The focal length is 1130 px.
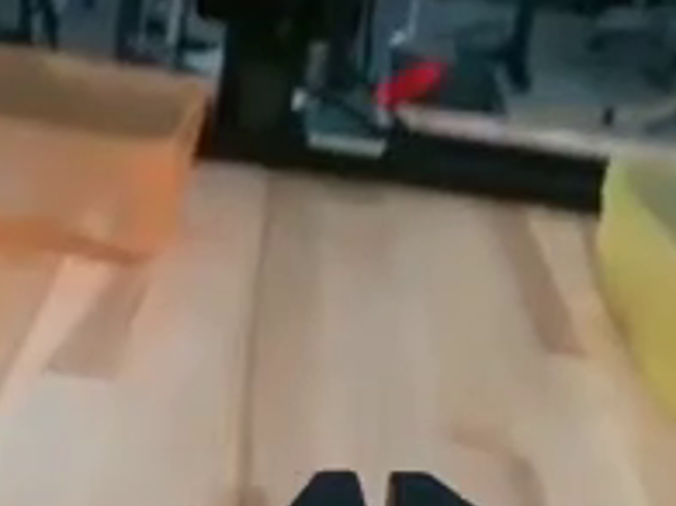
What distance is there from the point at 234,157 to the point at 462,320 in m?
0.224

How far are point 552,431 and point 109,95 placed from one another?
0.334m

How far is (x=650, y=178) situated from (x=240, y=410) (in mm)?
300

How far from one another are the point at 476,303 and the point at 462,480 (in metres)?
0.165

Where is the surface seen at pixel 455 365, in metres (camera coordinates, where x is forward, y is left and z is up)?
(0.532, -0.055, -0.053)

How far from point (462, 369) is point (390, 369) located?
3.6 centimetres

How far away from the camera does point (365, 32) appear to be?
749 mm

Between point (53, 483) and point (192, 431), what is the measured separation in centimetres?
6.5

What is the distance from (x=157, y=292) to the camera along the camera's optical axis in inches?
21.72

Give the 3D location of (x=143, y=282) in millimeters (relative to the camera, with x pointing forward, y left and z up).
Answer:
(561, 98, -15)

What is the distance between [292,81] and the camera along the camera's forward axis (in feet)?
2.356

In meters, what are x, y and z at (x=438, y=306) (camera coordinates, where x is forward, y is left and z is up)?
(0.589, -0.051, -0.028)

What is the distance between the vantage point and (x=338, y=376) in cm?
50.5

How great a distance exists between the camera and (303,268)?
0.604m

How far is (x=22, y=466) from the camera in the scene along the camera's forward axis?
1.338 feet

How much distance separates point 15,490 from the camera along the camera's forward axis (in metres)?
0.395

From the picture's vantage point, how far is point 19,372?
1.525 ft

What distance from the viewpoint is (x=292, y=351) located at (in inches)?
20.41
